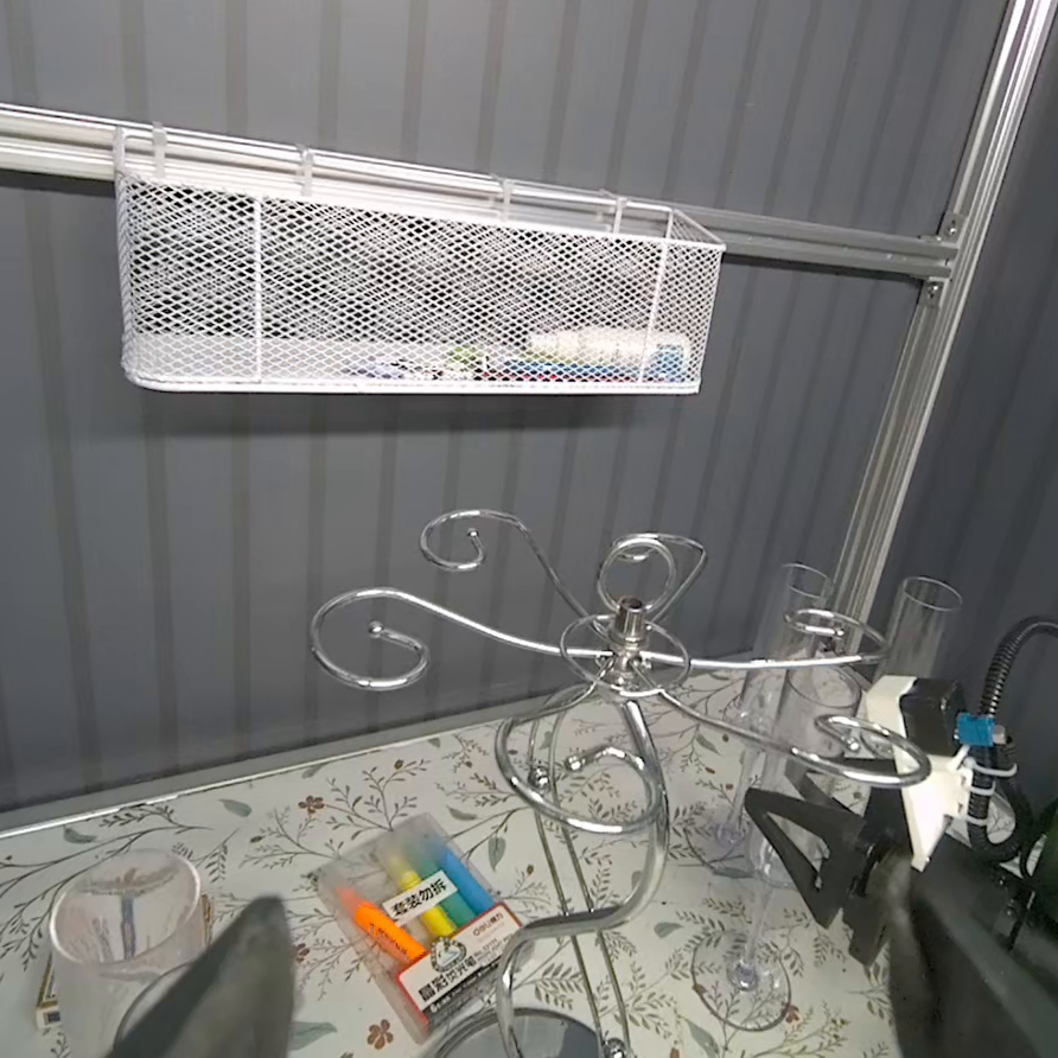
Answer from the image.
### depth of the highlighter pack
No need to be exact.
570 mm

### What's the overall length of the highlighter pack? No need to be exact.
143 mm

